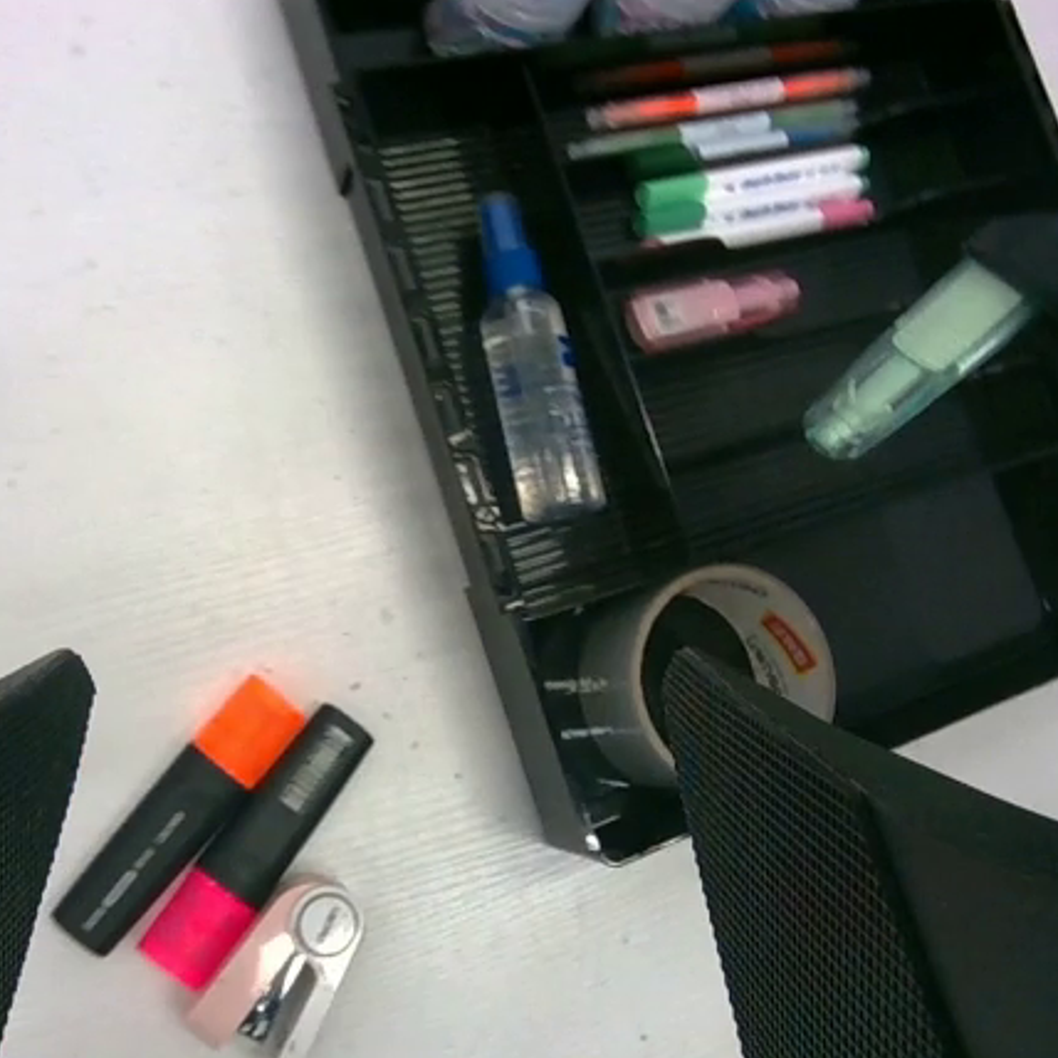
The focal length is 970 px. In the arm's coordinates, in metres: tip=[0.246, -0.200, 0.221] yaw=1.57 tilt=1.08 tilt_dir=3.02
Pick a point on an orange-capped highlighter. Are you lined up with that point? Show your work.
Orange-capped highlighter: pixel (196, 797)
Going straight down, the gripper lands at: (258, 759)
Gap right in the picture ~ -0.021 m
Gap up in the picture ~ -0.013 m
Picture right, in the arm's axes = (cos(yaw), sin(yaw)) = (cos(1.57), sin(1.57)) = (0.001, 1.000)
Picture up, in the arm's axes = (-sin(yaw), cos(yaw)) = (-1.000, 0.001)
Move = gap right * picture right + gap up * picture up = -0.021 * (0.001, 1.000) + (-0.013) * (-1.000, 0.001) = (0.013, -0.021) m
New position = tip + move = (0.246, -0.200) + (0.013, -0.021) = (0.259, -0.221) m
Distance to move = sqrt(0.013**2 + (-0.021)**2) = 0.025 m
Lined up (within 0.02 m)? 0.025 >= 0.02, so no
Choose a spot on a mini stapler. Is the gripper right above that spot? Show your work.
Mini stapler: pixel (273, 990)
Going straight down, the gripper lands at: (258, 759)
Gap right in the picture ~ 0.007 m
Gap up in the picture ~ -0.074 m
Picture right, in the arm's axes = (cos(yaw), sin(yaw)) = (cos(1.57), sin(1.57)) = (0.001, 1.000)
Picture up, in the arm's axes = (-sin(yaw), cos(yaw)) = (-1.000, 0.001)
Move = gap right * picture right + gap up * picture up = 0.007 * (0.001, 1.000) + (-0.074) * (-1.000, 0.001) = (0.074, 0.007) m
New position = tip + move = (0.246, -0.200) + (0.074, 0.007) = (0.320, -0.193) m
Distance to move = sqrt(0.074**2 + 0.007**2) = 0.074 m
Lined up (within 0.02 m)? 0.074 >= 0.02, so no
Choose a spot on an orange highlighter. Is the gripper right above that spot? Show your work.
Orange highlighter: pixel (762, 92)
Going straight down, the gripper lands at: (258, 759)
Gap right in the picture ~ 0.217 m
Gap up in the picture ~ 0.303 m
Picture right, in the arm's axes = (cos(yaw), sin(yaw)) = (cos(1.57), sin(1.57)) = (0.001, 1.000)
Picture up, in the arm's axes = (-sin(yaw), cos(yaw)) = (-1.000, 0.001)
Move = gap right * picture right + gap up * picture up = 0.217 * (0.001, 1.000) + 0.303 * (-1.000, 0.001) = (-0.303, 0.217) m
New position = tip + move = (0.246, -0.200) + (-0.303, 0.217) = (-0.057, 0.017) m
Distance to move = sqrt((-0.303)**2 + 0.217**2) = 0.373 m
Lined up (within 0.02 m)? 0.373 >= 0.02, so no
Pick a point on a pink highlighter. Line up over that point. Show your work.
Pink highlighter: pixel (668, 315)
Going straight down, the gripper lands at: (258, 759)
Gap right in the picture ~ 0.161 m
Gap up in the picture ~ 0.183 m
Picture right, in the arm's axes = (cos(yaw), sin(yaw)) = (cos(1.57), sin(1.57)) = (0.001, 1.000)
Picture up, in the arm's axes = (-sin(yaw), cos(yaw)) = (-1.000, 0.001)
Move = gap right * picture right + gap up * picture up = 0.161 * (0.001, 1.000) + 0.183 * (-1.000, 0.001) = (-0.183, 0.161) m
New position = tip + move = (0.246, -0.200) + (-0.183, 0.161) = (0.063, -0.039) m
Distance to move = sqrt((-0.183)**2 + 0.161**2) = 0.244 m
Lined up before moving (within 0.02 m)? 0.244 >= 0.02, so no
